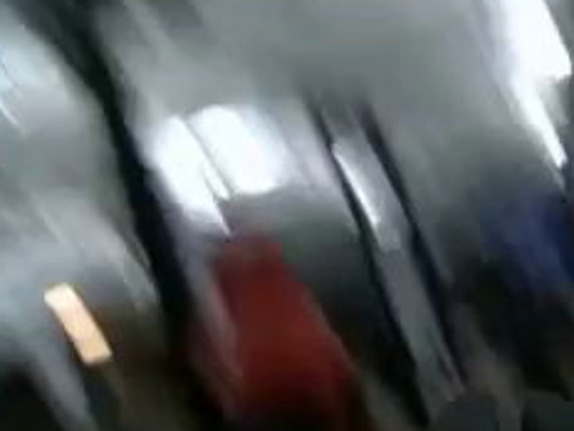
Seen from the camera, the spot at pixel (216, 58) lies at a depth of 195 cm.
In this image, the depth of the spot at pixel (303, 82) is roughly 193 cm.
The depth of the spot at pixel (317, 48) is 191 cm.
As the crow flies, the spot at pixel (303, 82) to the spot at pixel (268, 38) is 12 cm.
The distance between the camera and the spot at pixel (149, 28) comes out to 196 cm.
